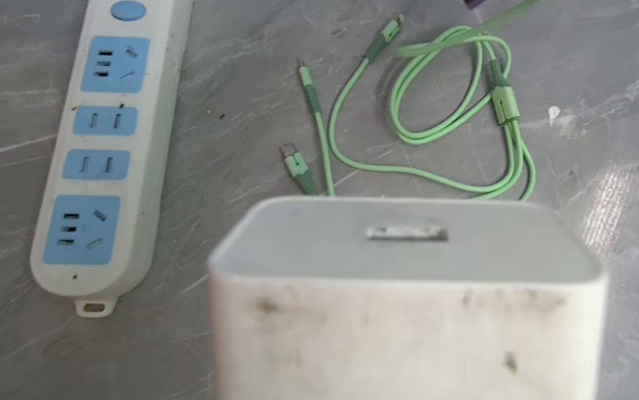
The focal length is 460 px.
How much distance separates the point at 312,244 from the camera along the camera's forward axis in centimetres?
7.0

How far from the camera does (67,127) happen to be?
11.23 inches

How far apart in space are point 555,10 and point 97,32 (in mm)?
299

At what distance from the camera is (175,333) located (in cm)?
28.6

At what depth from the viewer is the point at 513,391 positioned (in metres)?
0.059

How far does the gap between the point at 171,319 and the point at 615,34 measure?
33.6 cm

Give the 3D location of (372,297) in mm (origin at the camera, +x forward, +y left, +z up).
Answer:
(59, -7, -11)

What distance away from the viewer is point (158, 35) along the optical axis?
29.2 cm

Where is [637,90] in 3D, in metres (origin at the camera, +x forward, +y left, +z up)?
(0.282, -0.220, 0.070)

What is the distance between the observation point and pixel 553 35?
0.970 feet

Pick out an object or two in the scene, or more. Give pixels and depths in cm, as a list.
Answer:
- white charger block (404,356): 6.0 cm
- white-and-blue power strip (112,129): 28.2 cm

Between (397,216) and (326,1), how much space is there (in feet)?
0.900

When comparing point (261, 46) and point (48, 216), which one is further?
point (261, 46)

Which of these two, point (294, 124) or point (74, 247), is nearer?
point (74, 247)

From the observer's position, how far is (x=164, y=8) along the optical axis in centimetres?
29.5

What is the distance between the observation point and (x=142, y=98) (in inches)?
11.19

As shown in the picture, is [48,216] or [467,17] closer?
[48,216]

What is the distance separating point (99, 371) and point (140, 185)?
9.6 cm
